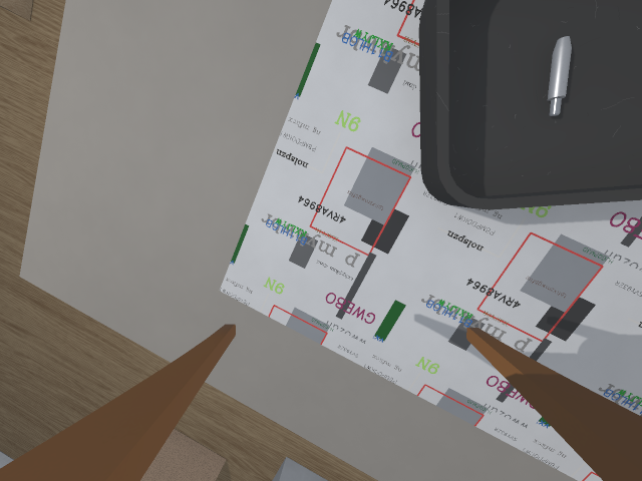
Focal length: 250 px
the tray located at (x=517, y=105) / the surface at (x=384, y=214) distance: 4.7 inches
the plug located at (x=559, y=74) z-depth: 6.6 inches
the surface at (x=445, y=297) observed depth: 8.6 inches
